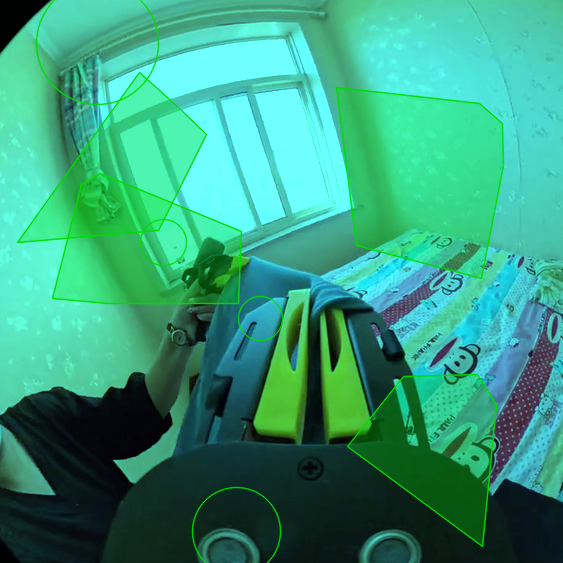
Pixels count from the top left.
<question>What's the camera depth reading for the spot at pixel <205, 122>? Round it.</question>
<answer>5 feet</answer>
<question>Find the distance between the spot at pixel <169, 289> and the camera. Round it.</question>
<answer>5 feet</answer>
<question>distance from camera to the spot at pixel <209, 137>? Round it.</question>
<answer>5 feet</answer>
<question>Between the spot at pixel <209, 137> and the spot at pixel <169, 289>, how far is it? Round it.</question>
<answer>4 feet</answer>
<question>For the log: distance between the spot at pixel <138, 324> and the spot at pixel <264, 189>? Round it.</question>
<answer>5 feet</answer>
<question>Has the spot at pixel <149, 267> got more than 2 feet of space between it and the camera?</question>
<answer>yes</answer>
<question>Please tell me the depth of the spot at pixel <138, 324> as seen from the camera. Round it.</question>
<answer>5 feet</answer>
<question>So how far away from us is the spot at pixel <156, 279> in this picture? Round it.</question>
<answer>5 feet</answer>
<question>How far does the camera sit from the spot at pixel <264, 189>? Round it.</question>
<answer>6 feet</answer>
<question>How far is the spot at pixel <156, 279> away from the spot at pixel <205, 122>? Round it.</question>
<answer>4 feet</answer>
